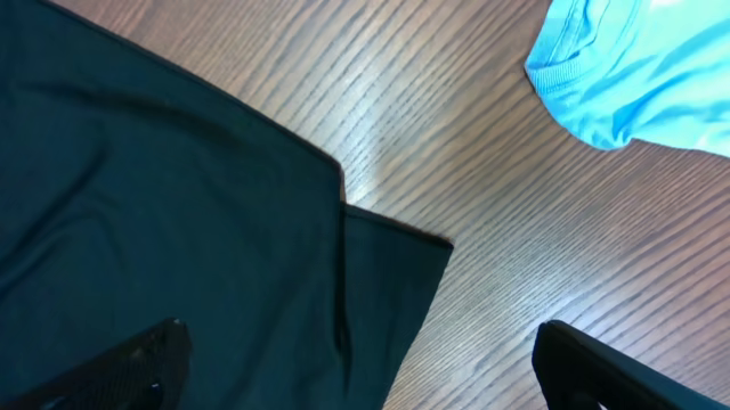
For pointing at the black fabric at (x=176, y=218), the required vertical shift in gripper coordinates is down.
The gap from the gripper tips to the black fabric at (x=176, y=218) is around 10 inches.
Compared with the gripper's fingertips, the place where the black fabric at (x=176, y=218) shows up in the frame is higher.
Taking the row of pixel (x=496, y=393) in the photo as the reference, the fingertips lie above it.
